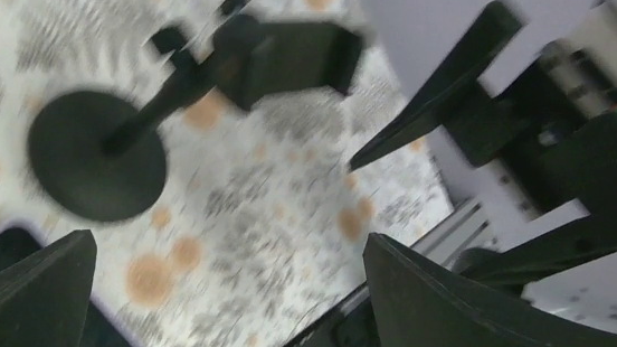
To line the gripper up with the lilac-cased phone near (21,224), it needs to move fifteen centimetres left.
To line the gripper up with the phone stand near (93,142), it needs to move eleven centimetres left.
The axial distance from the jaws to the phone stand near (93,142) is eighteen centimetres.
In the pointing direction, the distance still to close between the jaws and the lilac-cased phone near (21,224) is eleven centimetres.
